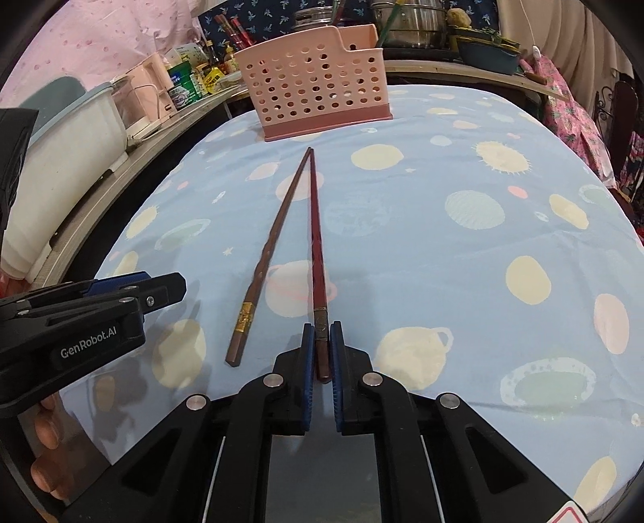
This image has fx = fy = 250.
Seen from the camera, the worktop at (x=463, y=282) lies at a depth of 128 mm.
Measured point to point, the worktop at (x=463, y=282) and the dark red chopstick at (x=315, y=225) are 108 mm apart.
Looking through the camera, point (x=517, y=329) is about 102 mm away.
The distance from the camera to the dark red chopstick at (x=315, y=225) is 180 mm.
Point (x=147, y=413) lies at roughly 116 mm from the camera.
